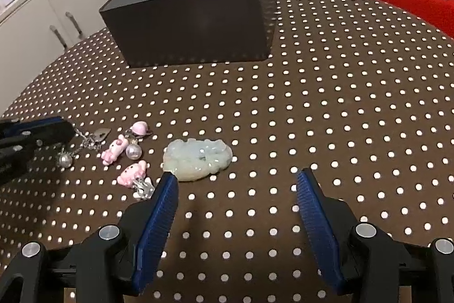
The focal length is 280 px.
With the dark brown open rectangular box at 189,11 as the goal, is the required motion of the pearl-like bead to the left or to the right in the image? right
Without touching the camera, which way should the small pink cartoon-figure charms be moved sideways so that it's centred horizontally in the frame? right
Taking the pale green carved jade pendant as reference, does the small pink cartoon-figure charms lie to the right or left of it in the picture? left
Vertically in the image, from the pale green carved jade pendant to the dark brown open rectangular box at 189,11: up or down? up
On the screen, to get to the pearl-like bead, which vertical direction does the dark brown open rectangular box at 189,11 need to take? down
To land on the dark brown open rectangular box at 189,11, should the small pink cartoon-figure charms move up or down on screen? up
